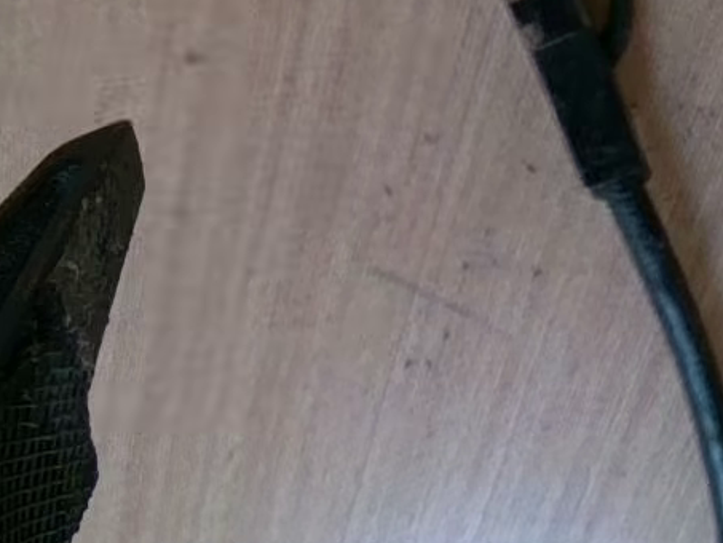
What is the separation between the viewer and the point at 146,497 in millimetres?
193

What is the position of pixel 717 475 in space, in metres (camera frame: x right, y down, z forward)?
(0.058, 0.033, 0.167)

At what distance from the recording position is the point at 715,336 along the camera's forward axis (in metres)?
0.160

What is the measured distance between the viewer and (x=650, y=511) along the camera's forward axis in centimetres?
17.7

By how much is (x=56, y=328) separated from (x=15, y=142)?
0.255ft

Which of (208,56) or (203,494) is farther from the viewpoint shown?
(203,494)

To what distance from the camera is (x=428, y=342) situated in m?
0.167

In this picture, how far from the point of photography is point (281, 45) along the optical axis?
0.150 meters

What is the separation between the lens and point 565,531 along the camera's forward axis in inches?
7.16

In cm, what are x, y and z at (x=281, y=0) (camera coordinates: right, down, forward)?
(-1.1, -3.8, 14.7)

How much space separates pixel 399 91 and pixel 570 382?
0.055 m

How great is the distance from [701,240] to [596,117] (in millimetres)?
29

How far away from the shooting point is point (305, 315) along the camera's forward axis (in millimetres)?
169

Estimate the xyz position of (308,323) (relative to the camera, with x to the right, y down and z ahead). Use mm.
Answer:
(-8, 8, 170)

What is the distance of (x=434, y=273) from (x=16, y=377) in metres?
0.085

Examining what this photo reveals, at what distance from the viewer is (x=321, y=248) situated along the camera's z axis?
0.163 m

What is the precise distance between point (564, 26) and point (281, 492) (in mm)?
97

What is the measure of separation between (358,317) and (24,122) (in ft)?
0.196

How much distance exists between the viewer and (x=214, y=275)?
0.555ft
